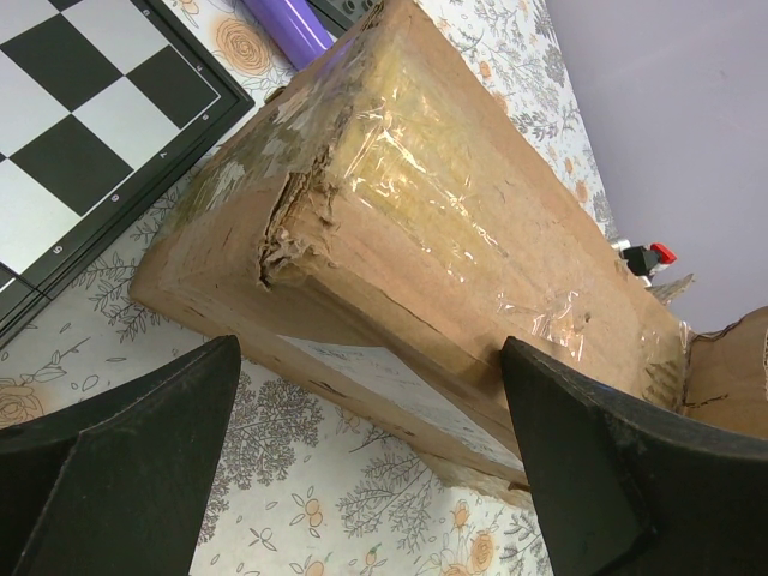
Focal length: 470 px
Operator: Along the gripper's axis, how far is the purple marker ahead of the jaws? Use centimetres.
Robot: 24.7 centimeters
Operator: Which way is the purple marker from the gripper, left or right?
Robot: Left
Operator: Is the box located at (377,231) inside 3 centimeters of the manipulator's finger tips? Yes or no?
Robot: No
